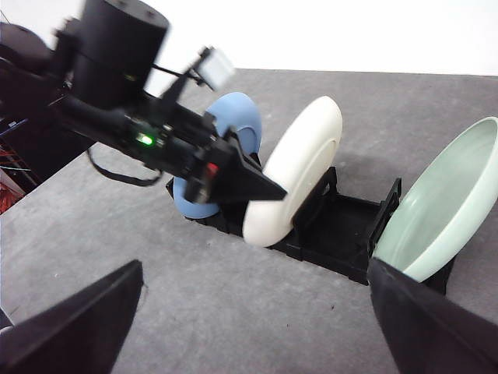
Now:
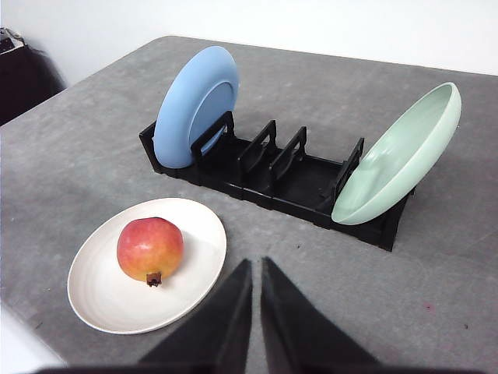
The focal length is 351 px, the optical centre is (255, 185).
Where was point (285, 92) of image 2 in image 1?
hidden
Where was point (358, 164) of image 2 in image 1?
[396, 207]
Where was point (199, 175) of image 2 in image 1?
[226, 224]
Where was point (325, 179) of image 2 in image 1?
[361, 222]
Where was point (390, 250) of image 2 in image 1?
hidden
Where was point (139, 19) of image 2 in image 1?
[174, 54]
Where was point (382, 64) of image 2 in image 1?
[425, 76]
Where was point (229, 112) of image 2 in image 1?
[255, 154]
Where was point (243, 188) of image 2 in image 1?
hidden
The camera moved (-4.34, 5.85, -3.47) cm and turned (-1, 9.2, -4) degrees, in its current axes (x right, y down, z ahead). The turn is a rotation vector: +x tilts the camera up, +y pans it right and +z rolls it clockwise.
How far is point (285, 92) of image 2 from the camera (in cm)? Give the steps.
Match in image 1: hidden, so can't triangulate
Depth by eye ≈ 73.7 cm
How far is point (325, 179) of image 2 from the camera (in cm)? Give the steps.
Match in image 1: (361, 222)
Lens distortion: small
With the camera's turn undone = (361, 222) rotated by (1, -9.2, 4) degrees = (299, 220)
Shift in y = 220 − 179 = 41 px
Pixels from centre = 220 − 185 = 35 px
Depth = (focal length × move down − pixels from centre × move ahead) / shift = (351 × 5.85 − 35 × (-3.47)) / 41 = (2053.35 − (-121.45)) / 41 = 2174.8 / 41 = 53.0 cm
